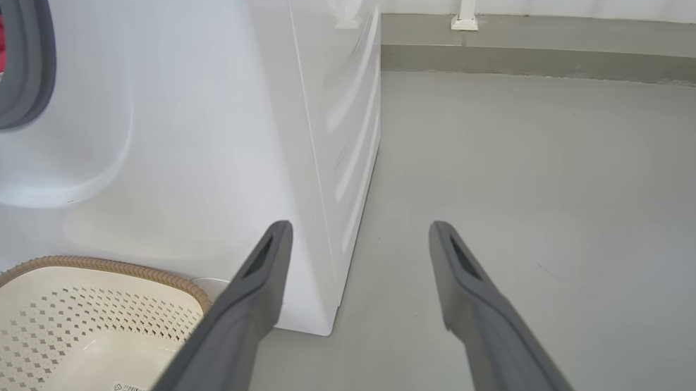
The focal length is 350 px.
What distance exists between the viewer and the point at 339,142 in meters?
0.368

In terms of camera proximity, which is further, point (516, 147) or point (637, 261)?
point (516, 147)

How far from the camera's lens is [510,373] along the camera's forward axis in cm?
6.3

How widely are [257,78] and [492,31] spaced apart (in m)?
1.019

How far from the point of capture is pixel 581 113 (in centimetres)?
80.2

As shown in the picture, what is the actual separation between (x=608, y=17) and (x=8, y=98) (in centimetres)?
139.0

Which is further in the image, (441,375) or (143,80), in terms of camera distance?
(441,375)

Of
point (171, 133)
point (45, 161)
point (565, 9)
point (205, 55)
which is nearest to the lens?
point (205, 55)

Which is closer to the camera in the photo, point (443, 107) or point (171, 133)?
point (171, 133)

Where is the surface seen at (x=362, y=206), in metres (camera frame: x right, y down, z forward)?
(0.025, 0.019, 0.591)

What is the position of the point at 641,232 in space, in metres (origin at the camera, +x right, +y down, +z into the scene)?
(0.482, 0.060, 0.550)

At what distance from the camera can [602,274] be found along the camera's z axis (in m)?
0.502

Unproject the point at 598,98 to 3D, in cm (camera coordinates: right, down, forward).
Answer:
(61.8, -24.1, 84.0)

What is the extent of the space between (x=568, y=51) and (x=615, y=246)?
1.926ft

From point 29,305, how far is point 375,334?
1.423ft

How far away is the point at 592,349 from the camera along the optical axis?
1.398ft

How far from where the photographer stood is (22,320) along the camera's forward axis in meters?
0.403

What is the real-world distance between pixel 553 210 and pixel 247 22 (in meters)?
0.601

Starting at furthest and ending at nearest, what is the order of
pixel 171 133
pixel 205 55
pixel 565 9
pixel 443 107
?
pixel 565 9
pixel 443 107
pixel 171 133
pixel 205 55

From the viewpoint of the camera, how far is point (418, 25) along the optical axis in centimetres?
106.7

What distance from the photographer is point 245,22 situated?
170mm

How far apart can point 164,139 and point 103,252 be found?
0.771ft

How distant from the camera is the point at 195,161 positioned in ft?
0.807
